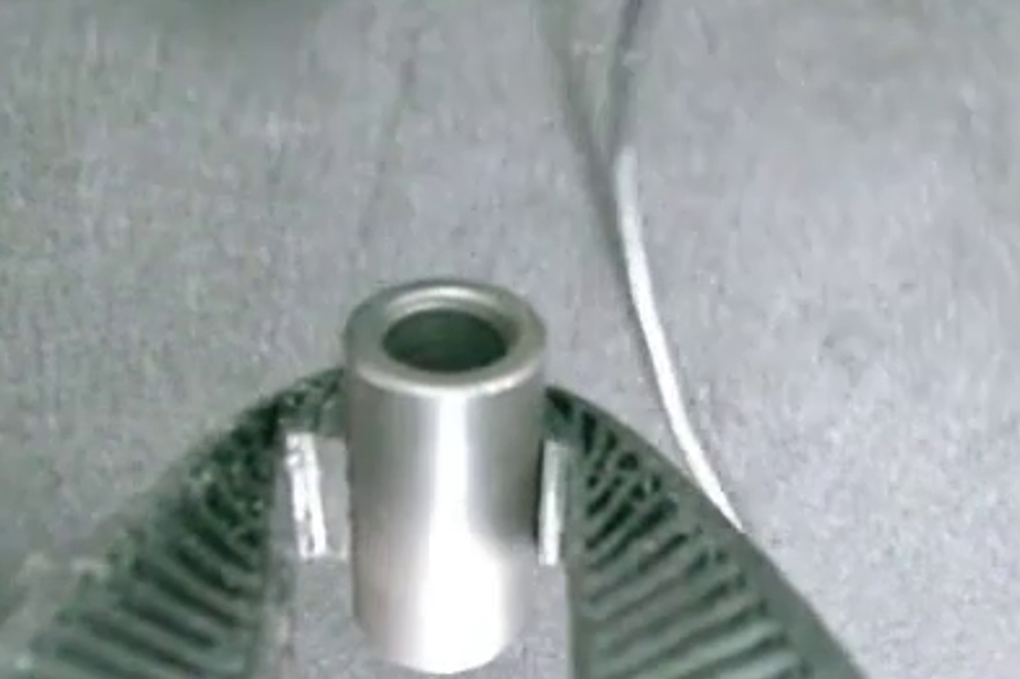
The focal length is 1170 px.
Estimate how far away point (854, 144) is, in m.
0.192
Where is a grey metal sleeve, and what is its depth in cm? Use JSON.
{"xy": [485, 404], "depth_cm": 10.9}
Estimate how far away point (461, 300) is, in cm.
12.1
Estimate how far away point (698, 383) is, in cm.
20.7
